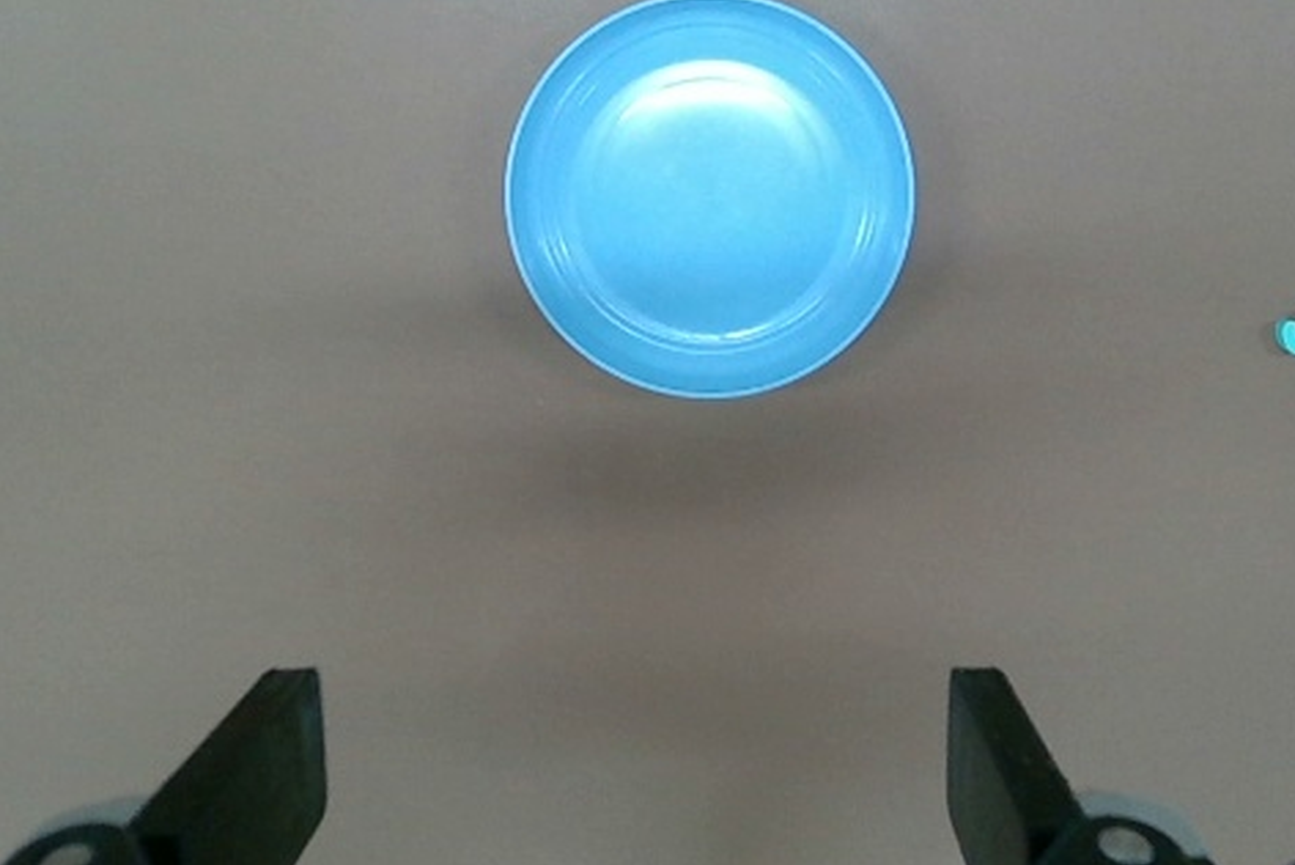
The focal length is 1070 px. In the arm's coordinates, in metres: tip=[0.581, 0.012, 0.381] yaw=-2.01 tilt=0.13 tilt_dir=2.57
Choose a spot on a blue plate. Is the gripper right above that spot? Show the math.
Blue plate: at (714, 196)
Where the gripper would land: (697, 246)
Offset right in the picture ≈ 0.008 m
Offset up in the picture ≈ 0.025 m
Picture right, in the arm's axes = (cos(yaw), sin(yaw)) = (cos(-2.01), sin(-2.01)) = (-0.425, -0.905)
Picture up, in the arm's axes = (-sin(yaw), cos(yaw)) = (0.905, -0.425)
Move = offset right * picture right + offset up * picture up = 0.008 * (-0.425, -0.905) + 0.025 * (0.905, -0.425) = (0.019, -0.018) m
Target = tip + move = (0.581, 0.012) + (0.019, -0.018) = (0.600, -0.006) m
Length of the move = sqrt(0.019^2 + (-0.018)^2) = 0.026 m
Lined up (within 0.02 m)? 0.026 >= 0.02, so no
